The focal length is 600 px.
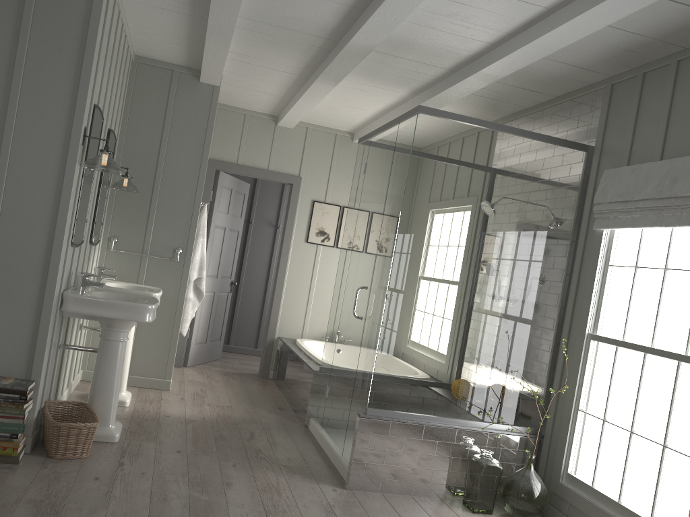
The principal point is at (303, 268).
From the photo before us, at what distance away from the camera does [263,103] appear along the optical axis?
19.3ft

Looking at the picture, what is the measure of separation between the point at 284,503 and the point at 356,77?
312 centimetres

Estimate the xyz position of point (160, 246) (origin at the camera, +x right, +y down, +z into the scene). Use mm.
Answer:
(-1228, -182, 5129)

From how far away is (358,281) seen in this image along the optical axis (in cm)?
419

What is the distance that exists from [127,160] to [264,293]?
122 inches

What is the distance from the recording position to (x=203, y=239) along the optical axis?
531 cm

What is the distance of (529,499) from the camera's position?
3471mm

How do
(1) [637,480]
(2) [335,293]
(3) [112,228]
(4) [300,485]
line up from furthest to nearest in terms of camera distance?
(3) [112,228] → (2) [335,293] → (4) [300,485] → (1) [637,480]

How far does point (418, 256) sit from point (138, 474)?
2048 millimetres

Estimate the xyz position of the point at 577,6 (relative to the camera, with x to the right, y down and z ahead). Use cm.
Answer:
(131, -125, 285)

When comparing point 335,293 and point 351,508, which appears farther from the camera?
point 335,293

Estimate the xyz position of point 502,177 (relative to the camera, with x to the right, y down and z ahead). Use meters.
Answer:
(1.25, -0.57, 3.73)

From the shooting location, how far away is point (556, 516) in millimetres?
3569

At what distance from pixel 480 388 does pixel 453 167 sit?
1.40m

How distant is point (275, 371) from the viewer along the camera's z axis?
20.7 feet

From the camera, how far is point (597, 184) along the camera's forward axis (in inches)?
147

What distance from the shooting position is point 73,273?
3864mm

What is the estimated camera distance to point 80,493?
2.93 meters

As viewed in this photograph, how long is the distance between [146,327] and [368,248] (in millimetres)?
2174

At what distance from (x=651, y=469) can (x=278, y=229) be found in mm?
5336

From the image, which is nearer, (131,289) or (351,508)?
(351,508)

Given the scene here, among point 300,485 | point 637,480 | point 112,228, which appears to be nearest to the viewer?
point 637,480

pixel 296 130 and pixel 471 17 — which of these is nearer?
pixel 471 17
